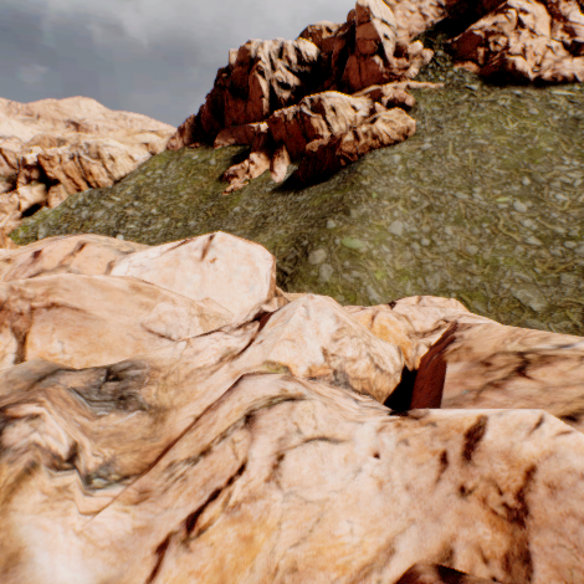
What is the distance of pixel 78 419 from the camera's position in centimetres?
737

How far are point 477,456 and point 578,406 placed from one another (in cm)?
246

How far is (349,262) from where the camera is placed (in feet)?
87.1

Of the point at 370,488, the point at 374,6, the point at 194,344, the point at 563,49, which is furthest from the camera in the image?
the point at 374,6

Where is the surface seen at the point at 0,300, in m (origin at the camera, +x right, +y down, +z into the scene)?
(-6.49, 0.20, 8.88)

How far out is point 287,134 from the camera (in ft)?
146

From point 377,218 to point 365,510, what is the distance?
26.3 meters

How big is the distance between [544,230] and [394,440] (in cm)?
2640

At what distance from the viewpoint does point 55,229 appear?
47.7m

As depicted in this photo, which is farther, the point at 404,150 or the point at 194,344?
the point at 404,150

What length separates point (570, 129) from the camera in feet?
113

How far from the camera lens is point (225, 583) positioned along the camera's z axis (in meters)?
4.71

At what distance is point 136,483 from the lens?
6.19 metres

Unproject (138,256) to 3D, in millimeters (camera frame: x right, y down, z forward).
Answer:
(-5167, -1157, 13519)

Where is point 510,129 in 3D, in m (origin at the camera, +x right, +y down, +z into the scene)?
(19.01, -14.00, 35.65)

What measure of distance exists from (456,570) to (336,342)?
5982 mm

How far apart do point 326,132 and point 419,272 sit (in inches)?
937

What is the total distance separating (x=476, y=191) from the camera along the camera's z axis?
3070 centimetres

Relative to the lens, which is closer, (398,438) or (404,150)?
(398,438)

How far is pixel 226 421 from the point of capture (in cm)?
675

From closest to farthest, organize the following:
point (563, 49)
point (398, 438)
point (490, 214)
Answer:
1. point (398, 438)
2. point (490, 214)
3. point (563, 49)

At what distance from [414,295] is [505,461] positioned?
797 inches
